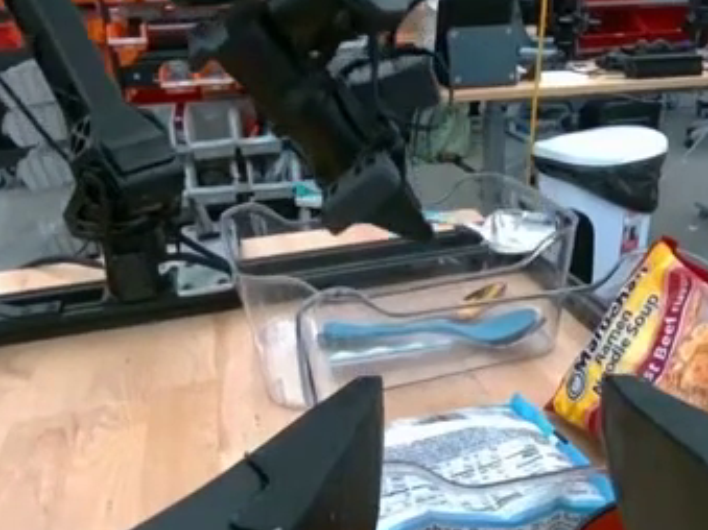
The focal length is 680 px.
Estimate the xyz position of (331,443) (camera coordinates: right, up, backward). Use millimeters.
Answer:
(-2, -21, -78)

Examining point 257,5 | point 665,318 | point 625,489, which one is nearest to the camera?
point 625,489

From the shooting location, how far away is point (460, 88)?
7.072 ft

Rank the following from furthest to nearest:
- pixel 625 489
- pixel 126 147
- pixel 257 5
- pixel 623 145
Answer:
pixel 623 145 → pixel 126 147 → pixel 257 5 → pixel 625 489

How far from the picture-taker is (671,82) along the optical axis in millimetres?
2174

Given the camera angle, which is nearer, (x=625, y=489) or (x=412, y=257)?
(x=625, y=489)

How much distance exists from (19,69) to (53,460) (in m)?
2.353

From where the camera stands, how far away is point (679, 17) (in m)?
2.941

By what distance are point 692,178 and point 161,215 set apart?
3563 mm

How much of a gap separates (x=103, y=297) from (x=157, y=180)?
0.417 ft

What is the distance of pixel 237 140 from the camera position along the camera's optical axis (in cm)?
217.1

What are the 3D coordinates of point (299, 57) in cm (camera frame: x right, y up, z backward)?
(-3.4, 13.4, -44.5)

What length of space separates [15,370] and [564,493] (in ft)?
1.467

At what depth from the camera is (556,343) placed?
20.85 inches

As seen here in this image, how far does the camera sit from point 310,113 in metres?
0.457

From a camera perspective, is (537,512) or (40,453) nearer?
(537,512)

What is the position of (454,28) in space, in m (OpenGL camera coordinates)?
(0.317, 0.737, -2.098)

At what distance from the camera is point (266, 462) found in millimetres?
74

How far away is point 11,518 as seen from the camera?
1.332ft

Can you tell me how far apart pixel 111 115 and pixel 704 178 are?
11.908 ft

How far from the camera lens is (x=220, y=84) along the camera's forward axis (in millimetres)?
2120

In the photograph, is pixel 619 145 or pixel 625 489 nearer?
pixel 625 489

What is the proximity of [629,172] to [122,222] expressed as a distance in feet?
5.746
